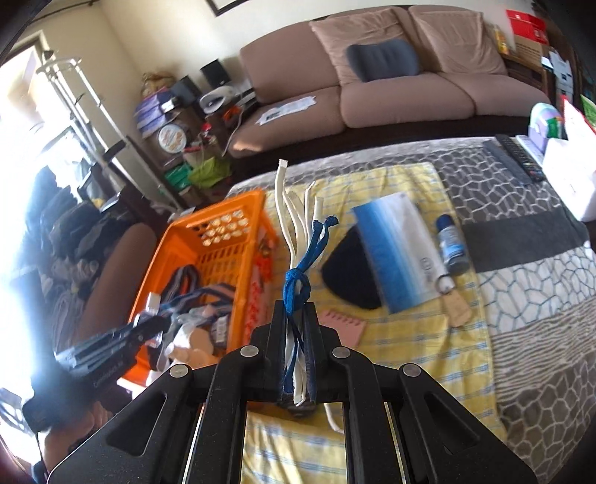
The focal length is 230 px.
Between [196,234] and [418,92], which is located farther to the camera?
[418,92]

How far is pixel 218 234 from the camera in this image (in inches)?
17.42

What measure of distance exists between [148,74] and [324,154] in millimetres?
1626

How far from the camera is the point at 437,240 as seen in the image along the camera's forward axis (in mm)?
291

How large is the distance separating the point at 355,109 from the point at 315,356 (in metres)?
1.039

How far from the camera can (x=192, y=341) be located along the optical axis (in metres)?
0.268

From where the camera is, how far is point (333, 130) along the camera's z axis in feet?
3.025

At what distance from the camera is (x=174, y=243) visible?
43.5cm

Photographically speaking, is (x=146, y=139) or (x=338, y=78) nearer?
(x=338, y=78)

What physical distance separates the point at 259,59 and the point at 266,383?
1.727 metres

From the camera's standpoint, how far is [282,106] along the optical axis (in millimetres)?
1098

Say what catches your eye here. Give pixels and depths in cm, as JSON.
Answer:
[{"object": "yellow cloth", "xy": [410, 335], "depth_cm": 23.7}, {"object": "blue pouch", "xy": [395, 253], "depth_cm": 28.7}]

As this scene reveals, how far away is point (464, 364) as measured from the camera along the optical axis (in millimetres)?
182

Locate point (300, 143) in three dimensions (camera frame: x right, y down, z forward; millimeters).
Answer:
(36, -494, 1019)

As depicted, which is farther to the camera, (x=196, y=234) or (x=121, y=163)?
(x=121, y=163)

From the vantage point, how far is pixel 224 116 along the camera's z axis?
1083 mm

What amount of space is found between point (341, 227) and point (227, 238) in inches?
8.75

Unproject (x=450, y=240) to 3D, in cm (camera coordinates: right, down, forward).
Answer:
(21.4, -1.0, 25.8)
